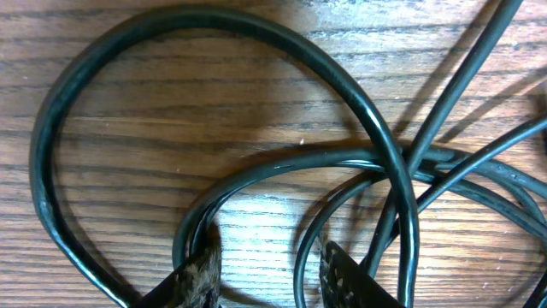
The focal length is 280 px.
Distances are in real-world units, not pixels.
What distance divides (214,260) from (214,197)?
1.9 centimetres

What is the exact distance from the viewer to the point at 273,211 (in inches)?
3.56

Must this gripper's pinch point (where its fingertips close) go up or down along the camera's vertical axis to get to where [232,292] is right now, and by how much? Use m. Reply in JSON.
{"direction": "down", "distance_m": 0.019}

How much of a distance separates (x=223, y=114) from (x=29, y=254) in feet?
0.268

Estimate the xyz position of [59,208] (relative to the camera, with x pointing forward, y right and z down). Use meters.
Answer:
(0.084, -0.066, 0.016)

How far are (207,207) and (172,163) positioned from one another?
0.68 inches

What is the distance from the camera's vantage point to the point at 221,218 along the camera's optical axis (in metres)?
0.090

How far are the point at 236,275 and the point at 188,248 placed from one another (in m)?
0.022

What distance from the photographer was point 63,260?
93 millimetres

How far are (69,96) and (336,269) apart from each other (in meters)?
0.082

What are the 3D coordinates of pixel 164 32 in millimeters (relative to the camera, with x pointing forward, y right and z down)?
(66, -26, -29)

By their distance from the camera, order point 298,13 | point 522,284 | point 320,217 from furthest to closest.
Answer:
point 522,284, point 320,217, point 298,13

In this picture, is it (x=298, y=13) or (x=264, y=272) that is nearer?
(x=298, y=13)

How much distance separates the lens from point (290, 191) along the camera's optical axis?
0.087m

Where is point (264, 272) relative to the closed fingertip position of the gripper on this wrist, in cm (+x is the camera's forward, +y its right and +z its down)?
(0.7, -0.3, 0.9)

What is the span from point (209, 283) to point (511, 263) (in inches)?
4.64

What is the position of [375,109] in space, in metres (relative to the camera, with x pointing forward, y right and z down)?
(0.074, 0.027, -0.012)

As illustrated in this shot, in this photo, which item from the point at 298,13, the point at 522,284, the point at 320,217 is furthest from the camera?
the point at 522,284

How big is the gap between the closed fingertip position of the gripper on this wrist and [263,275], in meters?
0.014

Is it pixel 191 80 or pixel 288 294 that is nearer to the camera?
pixel 191 80

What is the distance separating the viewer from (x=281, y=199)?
8.9 centimetres

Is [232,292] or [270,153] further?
[232,292]

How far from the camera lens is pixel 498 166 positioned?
0.087 meters

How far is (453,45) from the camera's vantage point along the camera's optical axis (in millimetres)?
72

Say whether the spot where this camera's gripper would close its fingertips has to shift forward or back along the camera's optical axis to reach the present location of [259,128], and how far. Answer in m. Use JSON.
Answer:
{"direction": "back", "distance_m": 0.018}

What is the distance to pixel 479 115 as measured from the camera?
0.266ft

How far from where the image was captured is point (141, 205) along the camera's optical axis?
3.38 inches
